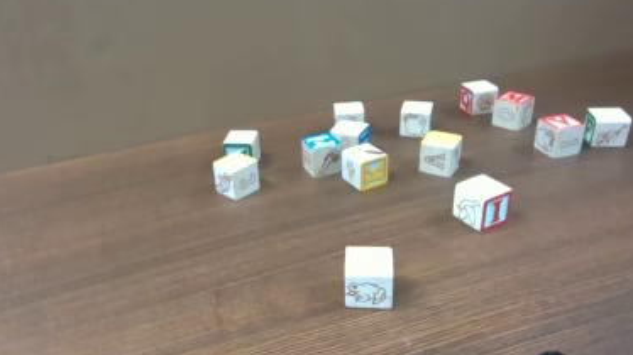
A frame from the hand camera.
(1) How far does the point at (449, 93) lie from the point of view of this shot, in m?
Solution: about 0.700 meters
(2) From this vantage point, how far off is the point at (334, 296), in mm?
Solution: about 374 millimeters
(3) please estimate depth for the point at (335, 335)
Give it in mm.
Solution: about 341 millimeters
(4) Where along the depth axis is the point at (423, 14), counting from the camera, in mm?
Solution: about 672 millimeters
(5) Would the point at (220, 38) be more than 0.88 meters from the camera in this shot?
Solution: no
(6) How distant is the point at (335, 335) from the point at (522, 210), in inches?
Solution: about 8.2 inches
